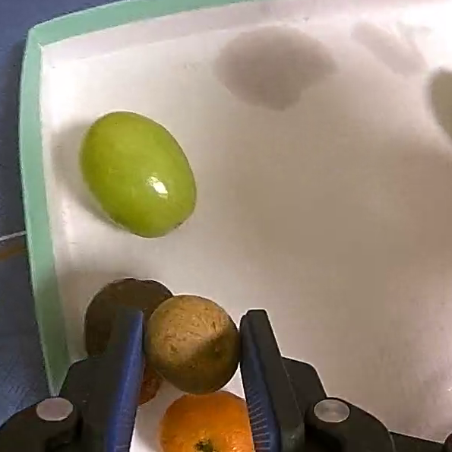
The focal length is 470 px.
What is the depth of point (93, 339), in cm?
15.2
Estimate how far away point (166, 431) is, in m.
0.142
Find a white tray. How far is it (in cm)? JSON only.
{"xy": [353, 210], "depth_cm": 19.2}
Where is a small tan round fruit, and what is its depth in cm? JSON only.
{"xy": [193, 344], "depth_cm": 10.8}
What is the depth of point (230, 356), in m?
0.110
